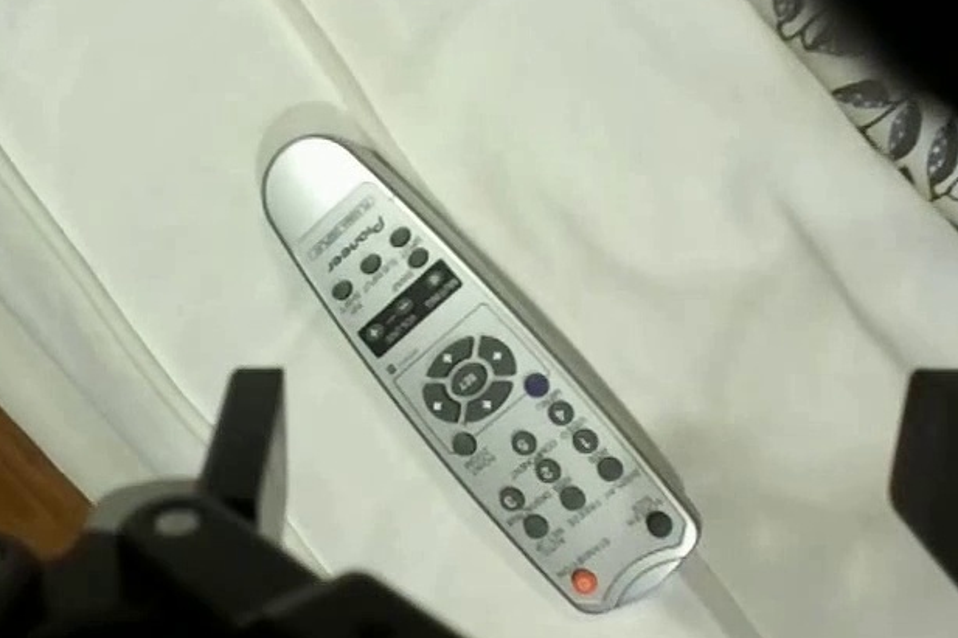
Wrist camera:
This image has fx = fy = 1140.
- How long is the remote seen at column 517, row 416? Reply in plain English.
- Around 17.0 centimeters, longest side.
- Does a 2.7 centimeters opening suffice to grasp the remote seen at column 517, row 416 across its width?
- no
